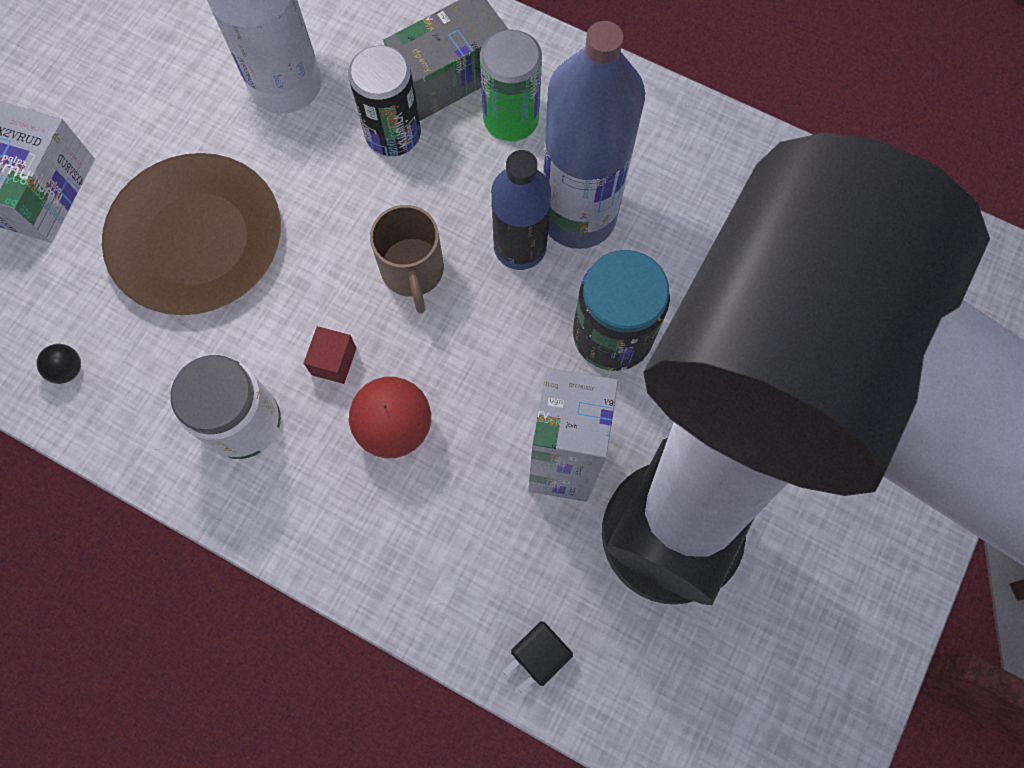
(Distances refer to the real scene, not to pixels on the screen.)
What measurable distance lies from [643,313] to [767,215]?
1.643 feet

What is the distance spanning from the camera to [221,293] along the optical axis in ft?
3.322

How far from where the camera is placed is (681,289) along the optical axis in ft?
3.376

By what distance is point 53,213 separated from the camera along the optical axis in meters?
1.031

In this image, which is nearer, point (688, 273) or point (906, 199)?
point (906, 199)

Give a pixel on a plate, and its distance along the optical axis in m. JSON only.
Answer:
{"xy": [191, 234], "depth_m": 1.044}

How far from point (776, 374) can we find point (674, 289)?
27.44 inches

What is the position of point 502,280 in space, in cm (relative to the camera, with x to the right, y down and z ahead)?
(-1.1, -11.5, 103.2)

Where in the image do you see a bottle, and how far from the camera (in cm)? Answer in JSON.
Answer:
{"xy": [591, 137], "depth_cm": 82.4}

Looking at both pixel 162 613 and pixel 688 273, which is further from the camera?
pixel 162 613

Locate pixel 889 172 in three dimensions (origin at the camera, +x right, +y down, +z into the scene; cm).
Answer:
(15.1, -8.4, 36.9)

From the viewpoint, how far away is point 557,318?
40.11 inches

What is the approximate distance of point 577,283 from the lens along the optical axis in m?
1.031

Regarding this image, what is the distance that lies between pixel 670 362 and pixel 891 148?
4.86 inches

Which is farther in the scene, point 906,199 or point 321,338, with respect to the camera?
point 321,338

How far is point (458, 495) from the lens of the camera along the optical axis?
96.2 cm

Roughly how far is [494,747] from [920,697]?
78.8 cm

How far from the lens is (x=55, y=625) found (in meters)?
1.739

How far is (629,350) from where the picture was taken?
0.933 metres
